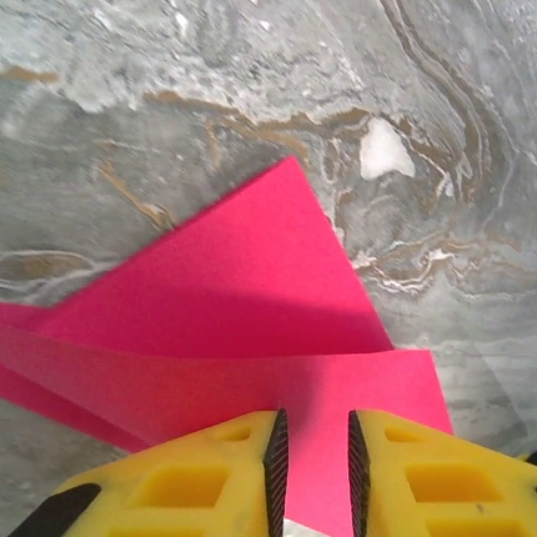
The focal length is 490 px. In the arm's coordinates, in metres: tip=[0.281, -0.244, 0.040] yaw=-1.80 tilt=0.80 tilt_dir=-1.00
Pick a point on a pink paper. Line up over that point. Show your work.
Pink paper: pixel (161, 399)
Where the gripper would land: (250, 410)
Offset right in the image ~ -0.024 m
Offset up in the image ~ 0.007 m
Image right, in the arm's axes = (cos(yaw), sin(yaw)) = (cos(-1.80), sin(-1.80)) = (-0.227, -0.974)
Image up, in the arm's axes = (-sin(yaw), cos(yaw)) = (0.974, -0.227)
Move = offset right * image right + offset up * image up = -0.024 * (-0.227, -0.974) + 0.007 * (0.974, -0.227) = (0.012, 0.022) m
Goal = tip + move = (0.281, -0.244) + (0.012, 0.022) = (0.293, -0.222) m
Length of the move = sqrt(0.012**2 + 0.022**2) = 0.025 m
Lined up to begin with (within 0.02 m)? 0.025 >= 0.02, so no
